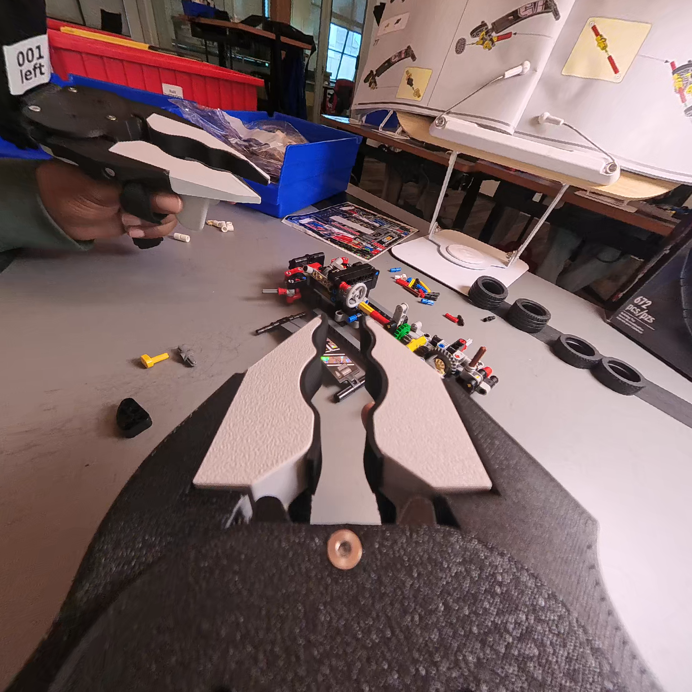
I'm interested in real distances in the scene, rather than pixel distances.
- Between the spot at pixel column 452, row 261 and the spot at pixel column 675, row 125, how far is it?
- The spot at pixel column 675, row 125 and the spot at pixel column 452, row 261 sit about 24.2 cm from each other.
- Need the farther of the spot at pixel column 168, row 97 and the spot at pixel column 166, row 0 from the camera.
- Looking at the spot at pixel column 168, row 97 and the spot at pixel column 166, row 0, the one further back is the spot at pixel column 166, row 0.
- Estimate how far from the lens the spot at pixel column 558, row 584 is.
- The camera is separated from the spot at pixel column 558, row 584 by 4.9 cm.
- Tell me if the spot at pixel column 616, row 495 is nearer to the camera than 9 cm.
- No
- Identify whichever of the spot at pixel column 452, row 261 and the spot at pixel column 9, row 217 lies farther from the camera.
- As for the spot at pixel column 452, row 261 and the spot at pixel column 9, row 217, the farther away is the spot at pixel column 452, row 261.
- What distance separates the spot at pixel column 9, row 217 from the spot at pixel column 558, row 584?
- The direct distance between the spot at pixel column 9, row 217 and the spot at pixel column 558, row 584 works out to 38.8 cm.
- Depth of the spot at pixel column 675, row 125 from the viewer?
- The spot at pixel column 675, row 125 has a depth from the camera of 26.9 cm.
